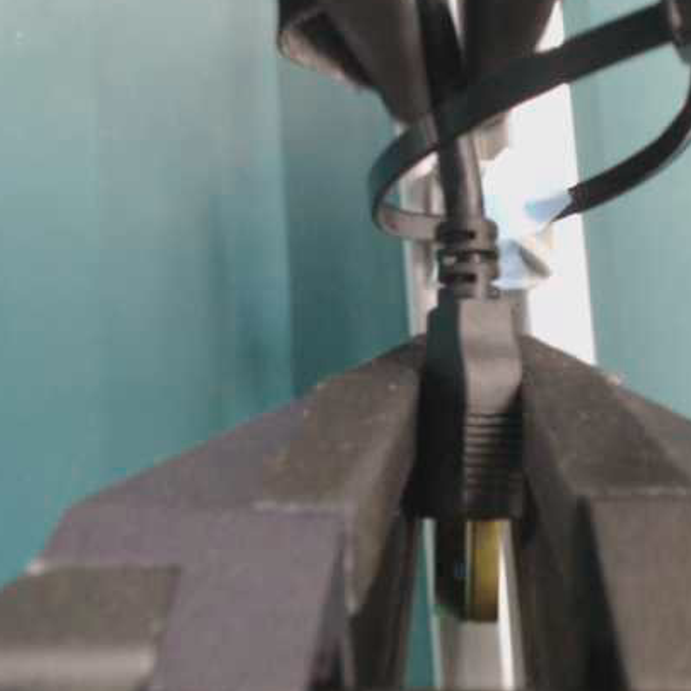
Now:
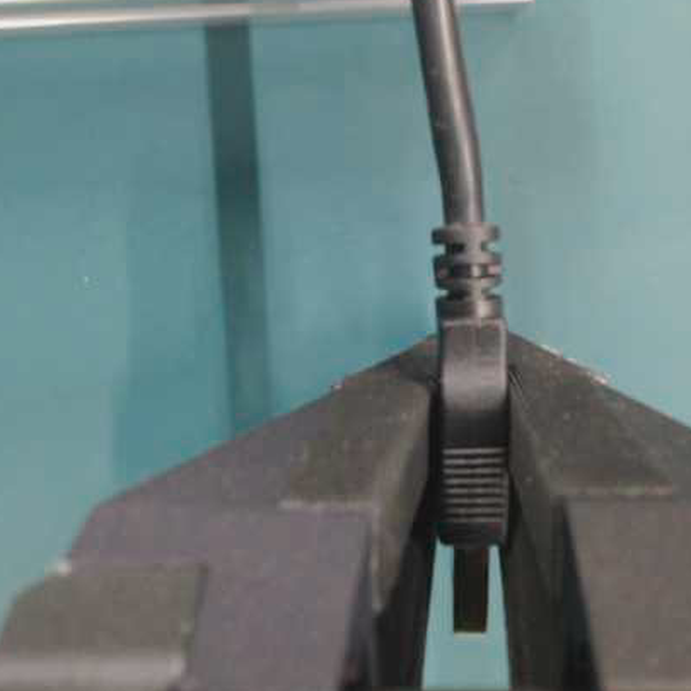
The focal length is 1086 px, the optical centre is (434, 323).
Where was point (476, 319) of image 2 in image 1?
moved
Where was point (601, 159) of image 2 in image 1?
out of view
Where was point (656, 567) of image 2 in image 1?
on the gripper
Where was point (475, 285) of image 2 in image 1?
moved
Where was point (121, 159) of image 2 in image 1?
out of view
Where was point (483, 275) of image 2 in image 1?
moved
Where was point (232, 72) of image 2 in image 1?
out of view
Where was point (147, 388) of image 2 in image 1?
out of view
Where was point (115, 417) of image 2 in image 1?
out of view
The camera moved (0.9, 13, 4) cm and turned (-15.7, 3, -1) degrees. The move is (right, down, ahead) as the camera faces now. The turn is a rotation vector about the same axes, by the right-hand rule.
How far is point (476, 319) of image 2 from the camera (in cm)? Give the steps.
Same point in image 1: it moved, so can't triangulate
Estimated depth ≈ 12.7 cm
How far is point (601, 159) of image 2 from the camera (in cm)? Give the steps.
Same point in image 1: out of view, so can't triangulate
Estimated depth ≈ 17.3 cm
